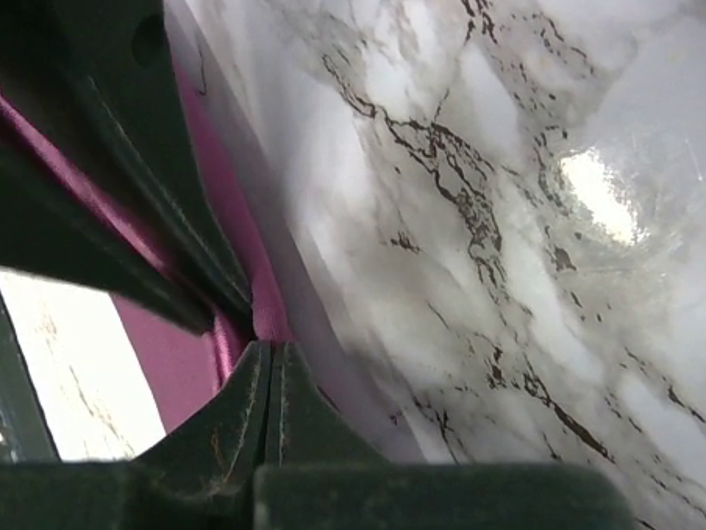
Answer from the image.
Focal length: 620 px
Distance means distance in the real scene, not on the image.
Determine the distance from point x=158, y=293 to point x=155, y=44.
About 5.4cm.
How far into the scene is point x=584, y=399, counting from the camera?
About 11.7cm.
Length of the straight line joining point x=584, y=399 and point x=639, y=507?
About 2.1cm.
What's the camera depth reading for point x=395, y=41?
About 13.2cm.
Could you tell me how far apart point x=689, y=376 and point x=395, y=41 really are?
About 8.5cm.
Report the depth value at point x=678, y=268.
About 10.2cm.
